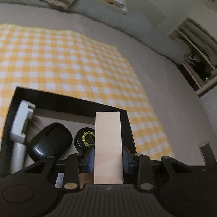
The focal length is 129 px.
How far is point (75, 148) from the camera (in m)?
0.217
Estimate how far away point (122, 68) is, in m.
0.477
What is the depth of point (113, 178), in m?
0.125
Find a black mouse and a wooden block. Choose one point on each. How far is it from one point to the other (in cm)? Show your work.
Black mouse: pixel (50, 141), depth ≈ 17.4 cm
Wooden block: pixel (108, 144), depth ≈ 14.3 cm
Gap across the image ≈ 8.5 cm
Depth gap = 17.4 − 14.3 = 3.1 cm
Total distance = √(gap across the image² + depth gap²) = √(8.5² + 3.1²) = 9.0 cm
